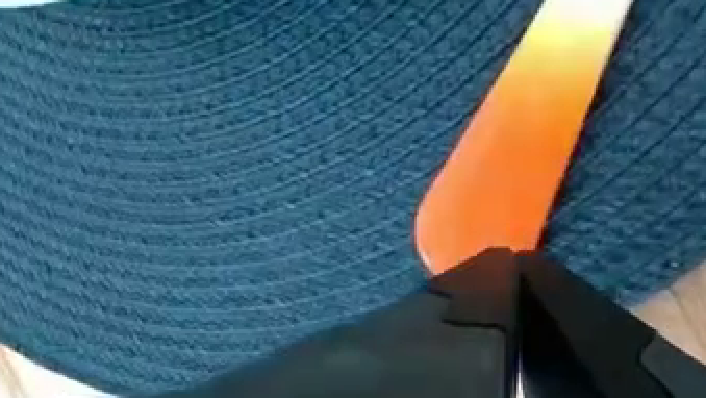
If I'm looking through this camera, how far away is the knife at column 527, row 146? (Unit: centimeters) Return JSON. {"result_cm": 11.7}
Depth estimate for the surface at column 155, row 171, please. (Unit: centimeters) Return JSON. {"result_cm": 16.9}
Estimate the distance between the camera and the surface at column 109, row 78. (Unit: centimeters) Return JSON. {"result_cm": 17.3}
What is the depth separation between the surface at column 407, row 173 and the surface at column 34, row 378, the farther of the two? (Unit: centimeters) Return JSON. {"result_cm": 7.7}
